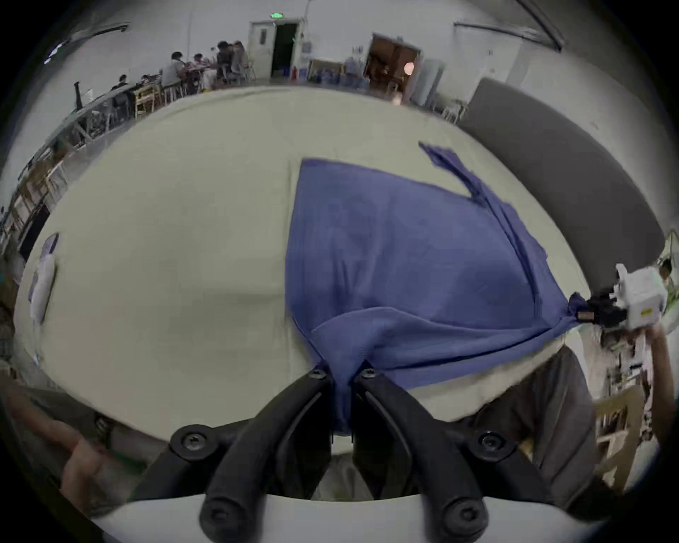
> Find the difference in distance from the camera, pixel x=482, y=124 versus pixel x=343, y=123. Use m. A rough figure will do. Leave out the unit.
0.37
> Quick sanity check: pixel x=405, y=128 more than 0.34 metres out from the camera? Answer yes or no.
yes
> Which has more distance from the camera: pixel x=429, y=127 or pixel x=496, y=190?
pixel x=429, y=127
> Depth-wise, pixel x=316, y=116 or pixel x=393, y=121: which comes first?
pixel x=316, y=116
